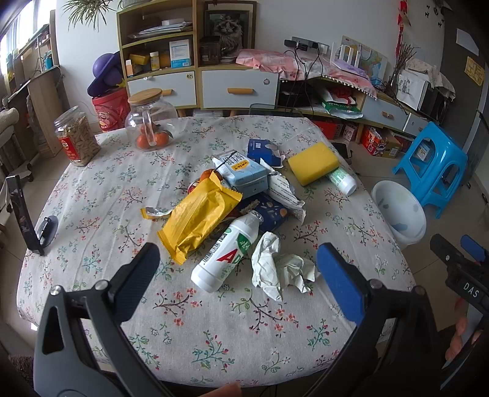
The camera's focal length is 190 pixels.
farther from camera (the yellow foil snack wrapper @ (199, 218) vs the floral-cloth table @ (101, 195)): The floral-cloth table.
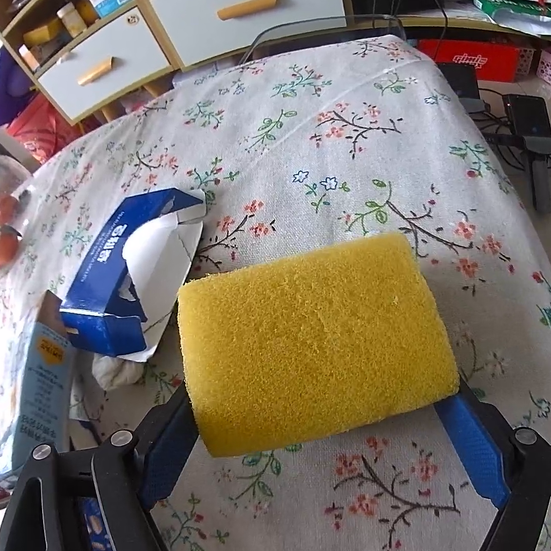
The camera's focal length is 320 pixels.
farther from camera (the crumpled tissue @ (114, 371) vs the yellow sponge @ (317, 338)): The crumpled tissue.
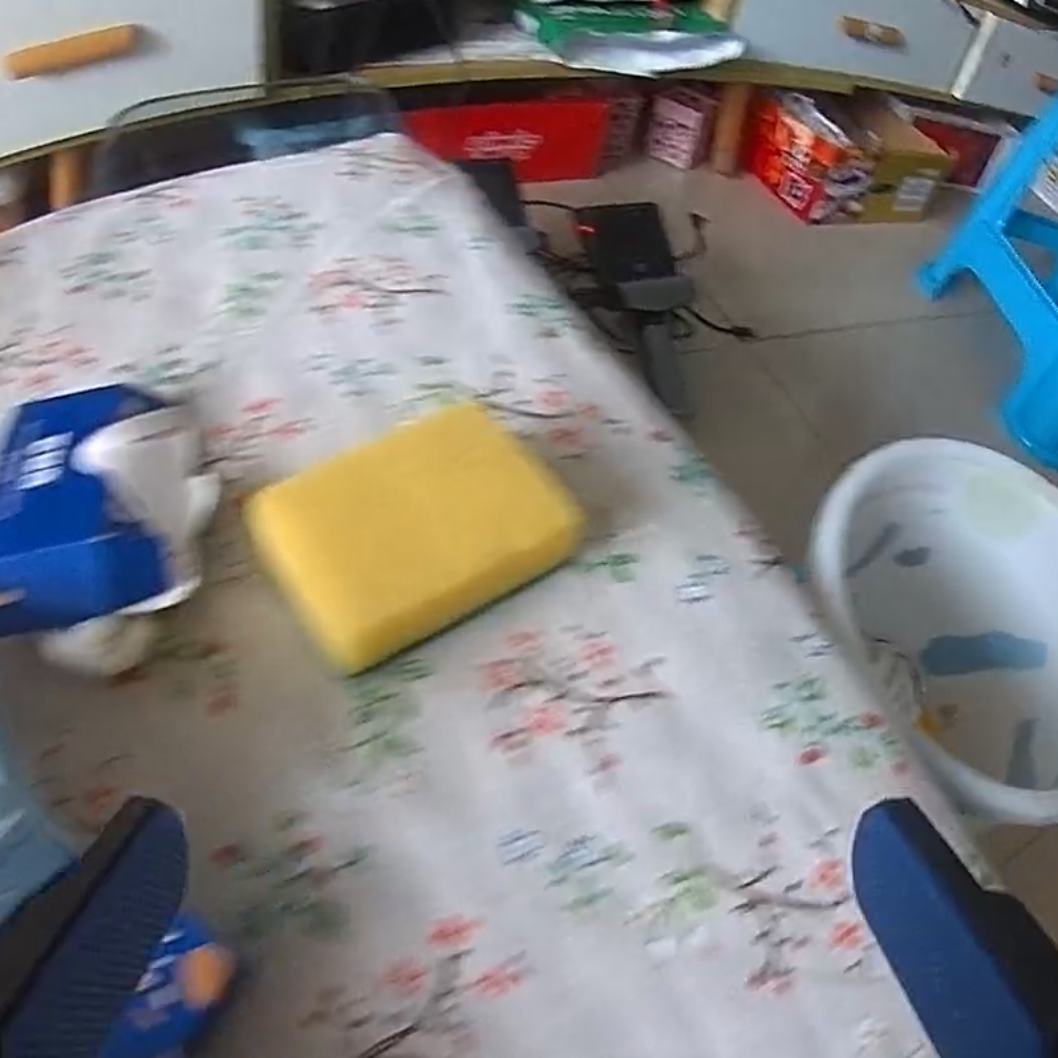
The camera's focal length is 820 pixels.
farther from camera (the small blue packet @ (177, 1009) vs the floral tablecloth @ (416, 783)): The floral tablecloth.
